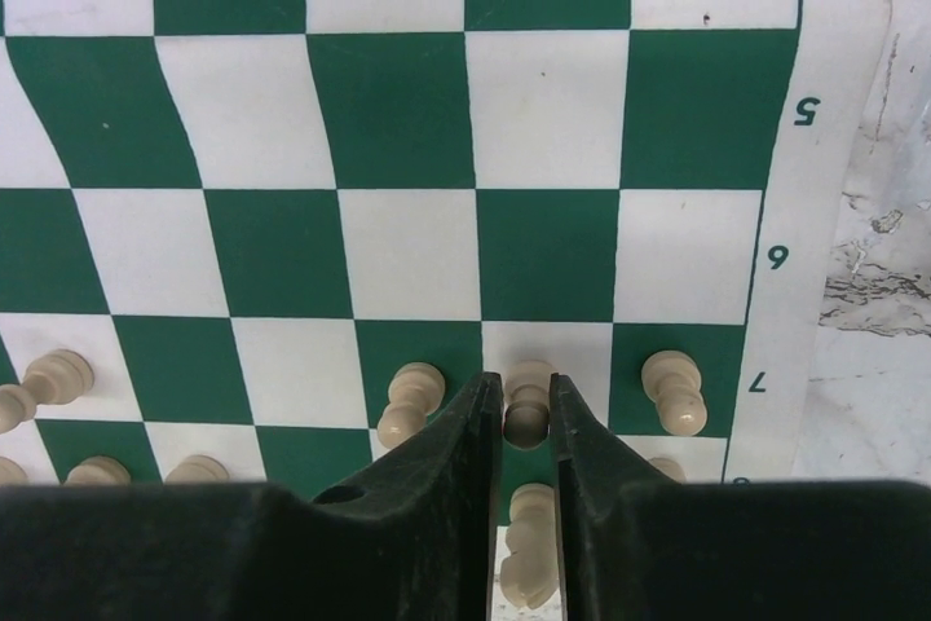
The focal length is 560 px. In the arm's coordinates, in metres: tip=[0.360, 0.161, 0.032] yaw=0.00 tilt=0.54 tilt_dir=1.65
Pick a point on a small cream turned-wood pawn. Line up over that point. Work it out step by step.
Small cream turned-wood pawn: pixel (669, 374)
Where the gripper would land: (528, 368)
Offset right in the picture ≈ 0.039 m
Offset up in the picture ≈ 0.001 m
Picture right, in the arm's axes = (cos(yaw), sin(yaw)) = (cos(0.00), sin(0.00)) = (1.000, 0.000)
Picture up, in the arm's axes = (-sin(yaw), cos(yaw)) = (0.000, 1.000)
Move = offset right × picture right + offset up × picture up = 0.039 × (1.000, 0.000) + 0.001 × (0.000, 1.000) = (0.039, 0.001) m
New position = tip + move = (0.360, 0.161) + (0.039, 0.001) = (0.399, 0.162) m
Distance to move = √(0.039² + 0.001²) = 0.039 m
Lined up already (within 0.02 m)? 0.039 ≥ 0.02, so no
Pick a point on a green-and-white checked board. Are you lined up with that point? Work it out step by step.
Green-and-white checked board: pixel (330, 190)
Where the gripper would land: (528, 368)
Offset right in the picture ≈ -0.051 m
Offset up in the picture ≈ 0.049 m
Picture right, in the arm's axes = (cos(yaw), sin(yaw)) = (cos(0.00), sin(0.00)) = (1.000, 0.000)
Picture up, in the arm's axes = (-sin(yaw), cos(yaw)) = (0.000, 1.000)
Move = offset right × picture right + offset up × picture up = -0.051 × (1.000, 0.000) + 0.049 × (0.000, 1.000) = (-0.051, 0.049) m
New position = tip + move = (0.360, 0.161) + (-0.051, 0.049) = (0.309, 0.210) m
Distance to move = √((-0.051)² + 0.049²) = 0.071 m
Lined up (within 0.02 m)? 0.071 ≥ 0.02, so no
